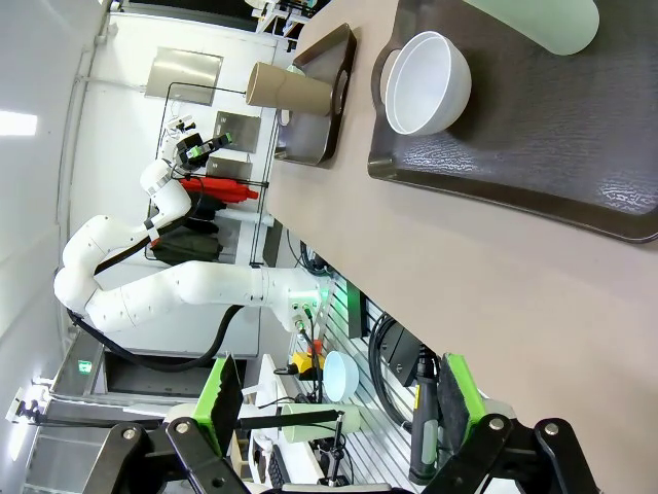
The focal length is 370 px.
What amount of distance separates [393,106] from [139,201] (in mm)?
4064

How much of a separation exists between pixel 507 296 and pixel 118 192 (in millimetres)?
4253

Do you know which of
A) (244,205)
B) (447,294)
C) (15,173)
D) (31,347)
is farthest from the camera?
(244,205)

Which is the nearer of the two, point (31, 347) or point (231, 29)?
point (31, 347)

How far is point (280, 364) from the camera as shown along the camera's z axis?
3.651 meters

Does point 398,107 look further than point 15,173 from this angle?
No

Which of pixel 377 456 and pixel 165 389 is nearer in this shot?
pixel 377 456

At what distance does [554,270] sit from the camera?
0.822 feet

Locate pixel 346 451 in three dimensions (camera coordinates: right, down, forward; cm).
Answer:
(3.1, 46.0, 79.7)

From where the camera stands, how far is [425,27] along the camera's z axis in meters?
0.417

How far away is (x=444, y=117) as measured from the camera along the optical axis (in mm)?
319

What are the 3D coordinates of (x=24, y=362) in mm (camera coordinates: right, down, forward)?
(-2749, 949, 2391)

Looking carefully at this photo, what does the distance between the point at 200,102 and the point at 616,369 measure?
168.01 inches

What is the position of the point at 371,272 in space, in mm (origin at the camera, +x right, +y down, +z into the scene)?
(52, 22, 507)

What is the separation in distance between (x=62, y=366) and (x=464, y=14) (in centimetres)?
448.5

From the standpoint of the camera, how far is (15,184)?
2.132m

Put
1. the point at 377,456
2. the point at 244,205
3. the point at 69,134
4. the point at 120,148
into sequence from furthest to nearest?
the point at 244,205 > the point at 120,148 > the point at 69,134 > the point at 377,456

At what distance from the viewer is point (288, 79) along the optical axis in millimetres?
612

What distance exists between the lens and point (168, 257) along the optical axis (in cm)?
399.0

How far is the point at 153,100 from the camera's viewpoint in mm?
3507

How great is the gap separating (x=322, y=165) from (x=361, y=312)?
1.061 feet

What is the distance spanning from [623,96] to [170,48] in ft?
14.344

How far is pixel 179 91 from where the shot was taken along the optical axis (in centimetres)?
358.2
